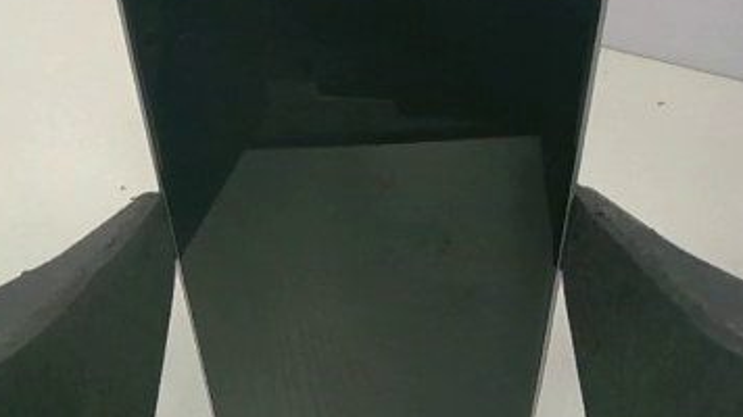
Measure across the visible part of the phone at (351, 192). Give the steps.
Physical size ≈ 6.9 cm
Edge pixels: (163, 192), (570, 192)
Size in the image = 570 − 163 = 407 px
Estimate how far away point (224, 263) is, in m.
0.150
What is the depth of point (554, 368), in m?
0.260
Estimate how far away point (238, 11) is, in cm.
11.6
